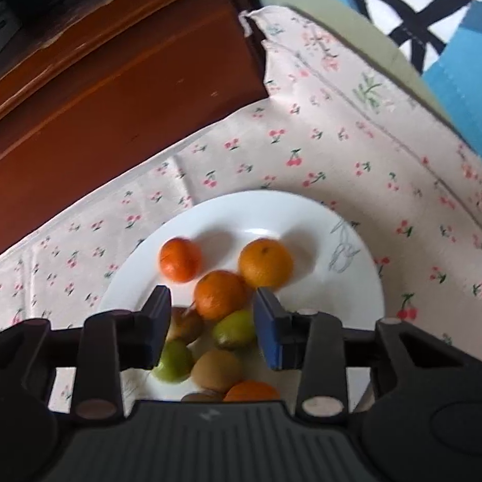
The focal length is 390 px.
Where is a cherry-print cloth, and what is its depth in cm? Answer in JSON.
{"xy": [471, 264], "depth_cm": 18.3}
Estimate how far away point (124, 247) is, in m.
0.336
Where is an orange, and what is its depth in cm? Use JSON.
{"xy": [264, 264], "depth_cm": 22.9}
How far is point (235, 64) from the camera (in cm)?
34.7
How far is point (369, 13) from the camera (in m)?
0.160
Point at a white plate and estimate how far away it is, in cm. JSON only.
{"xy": [336, 278], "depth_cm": 22.2}
